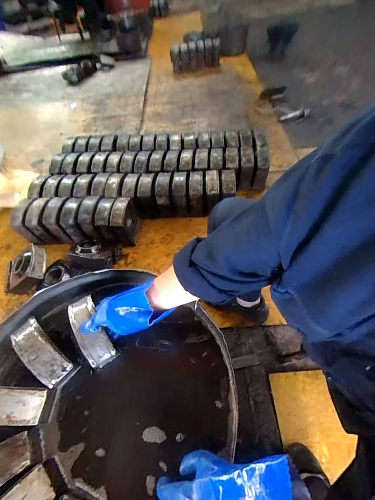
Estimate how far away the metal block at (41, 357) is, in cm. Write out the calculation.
Edges: (18, 329), (60, 381)
Actual size: about 14.4 cm
Size in the image = sqrt((60 - 18)^2 + (381 - 329)^2) = 67 px
Focal length: about 230 px
Depth = focal length * actual size / size in the image = 230 * 14.4 / 67 = 49.4 cm
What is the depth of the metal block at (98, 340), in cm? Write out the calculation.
Edges: (75, 302), (105, 365)
Actual size: about 15.8 cm
Size in the image = sqrt((105 - 75)^2 + (365 - 302)^2) = 70 px
Depth = focal length * actual size / size in the image = 230 * 15.8 / 70 = 51.9 cm
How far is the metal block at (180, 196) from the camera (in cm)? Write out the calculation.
Edges: (179, 171), (180, 216)
Actual size: about 21.5 cm
Size in the image = sqrt((180 - 179)^2 + (216 - 171)^2) = 45 px
Depth = focal length * actual size / size in the image = 230 * 21.5 / 45 = 109.9 cm
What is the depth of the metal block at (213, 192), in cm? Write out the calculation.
Edges: (207, 170), (208, 214)
Actual size: about 21.0 cm
Size in the image = sqrt((208 - 207)^2 + (214 - 170)^2) = 44 px
Depth = focal length * actual size / size in the image = 230 * 21.0 / 44 = 109.8 cm
